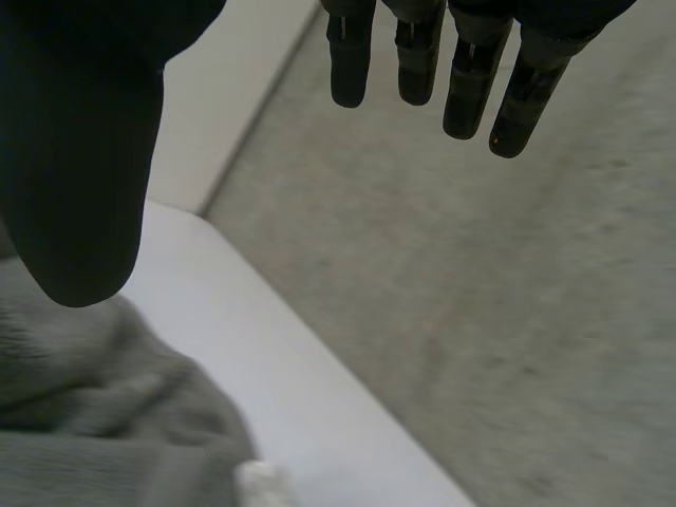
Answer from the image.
Query: Now find how far the towel at x=95, y=423 is from the point at x=584, y=477.
A) 0.47 m
B) 0.84 m
C) 0.15 m
D) 0.26 m
Result: A
Query: What's the distance between the point at x=239, y=454 and the point at x=137, y=388?
A) 0.05 m
B) 0.09 m
Result: B
Query: Which of the two, the point at x=239, y=454 or the point at x=506, y=462, is further from the camera?
A) the point at x=506, y=462
B) the point at x=239, y=454
Result: A
